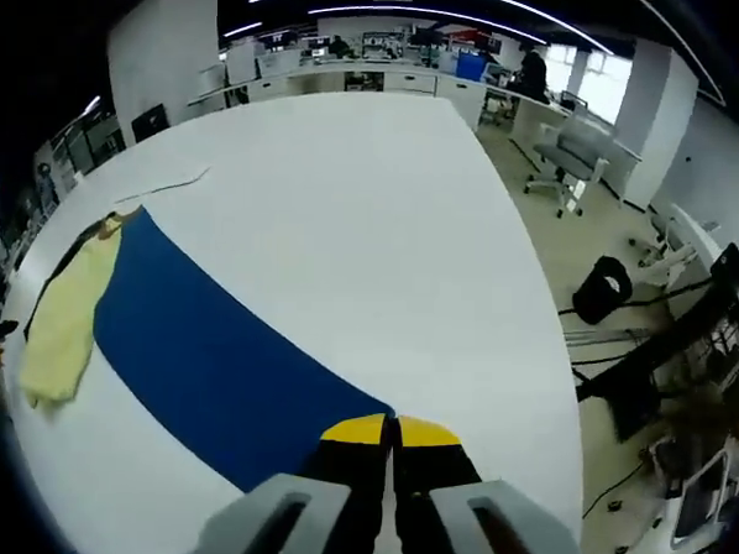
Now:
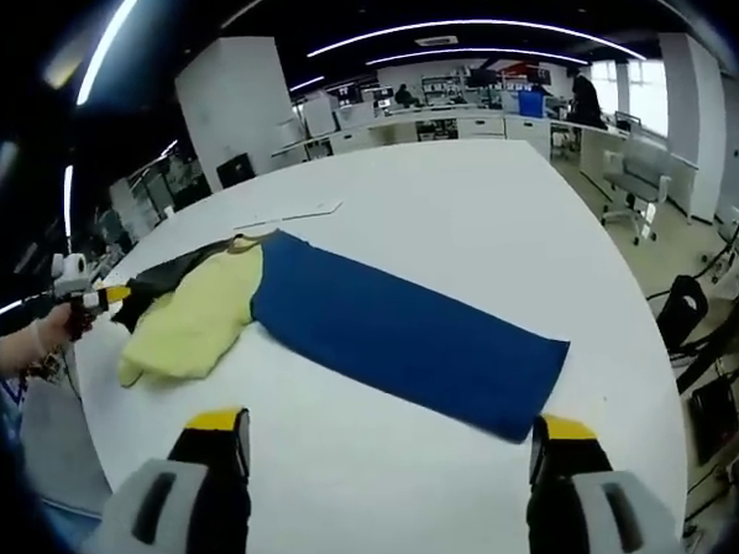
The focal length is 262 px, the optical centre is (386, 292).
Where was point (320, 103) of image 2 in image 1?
[245, 49]
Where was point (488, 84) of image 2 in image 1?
[432, 44]
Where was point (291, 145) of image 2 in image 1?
[207, 93]
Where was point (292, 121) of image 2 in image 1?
[213, 69]
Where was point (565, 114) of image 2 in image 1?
[505, 82]
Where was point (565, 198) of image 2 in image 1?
[473, 167]
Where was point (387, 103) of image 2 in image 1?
[321, 52]
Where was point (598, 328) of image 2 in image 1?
[473, 371]
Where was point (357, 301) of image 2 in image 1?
[174, 312]
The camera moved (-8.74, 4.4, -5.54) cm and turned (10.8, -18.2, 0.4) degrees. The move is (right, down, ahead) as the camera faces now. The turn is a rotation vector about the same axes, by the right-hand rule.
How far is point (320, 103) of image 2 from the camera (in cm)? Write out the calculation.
Match in image 1: (245, 49)
Lens distortion: too large to triangulate
Depth ≈ 187.9 cm
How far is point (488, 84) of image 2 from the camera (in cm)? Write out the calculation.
Match in image 1: (432, 44)
Lens distortion: too large to triangulate
Depth ≈ 383.7 cm
